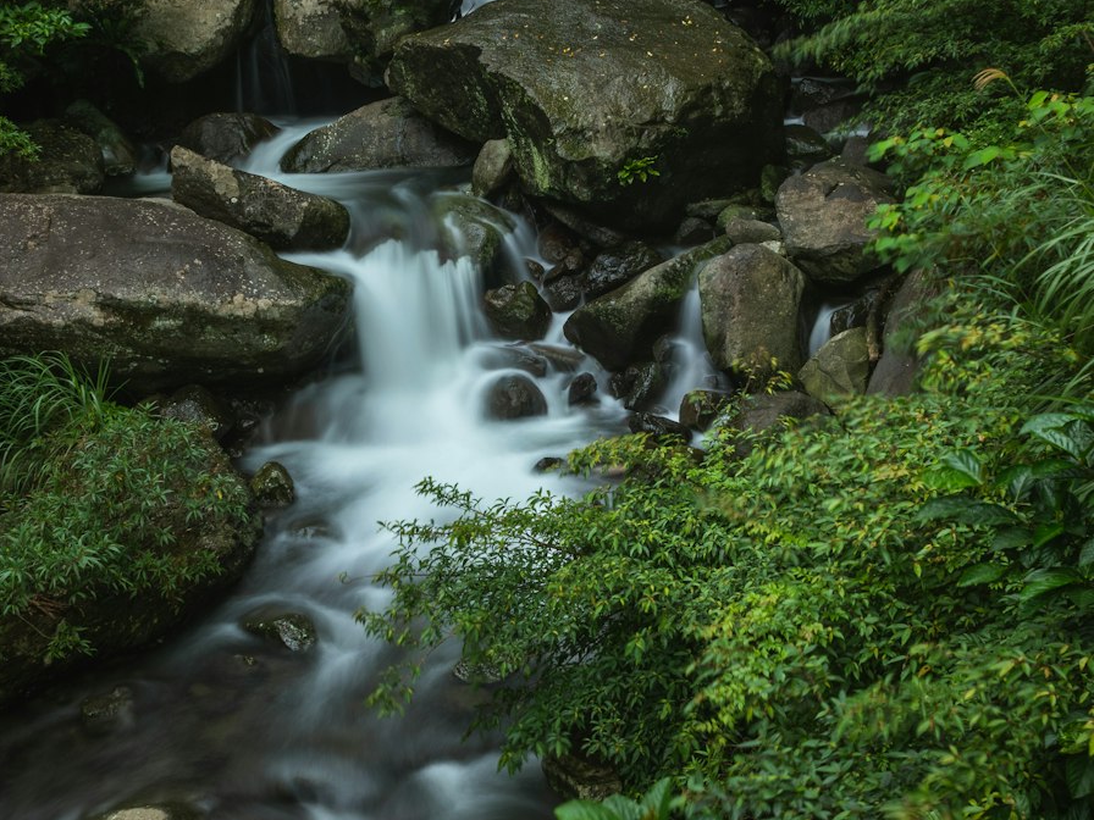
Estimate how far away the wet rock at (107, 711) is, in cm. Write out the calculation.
Edges: (79, 711), (134, 711)
True size ≈ 27.7 cm
Apparent size = 134 - 79 = 55 px
Focal length ≈ 1000 px
Distance from the camera = focal length × true size / apparent size = 1000 × 27.7 / 55 = 503.6 cm
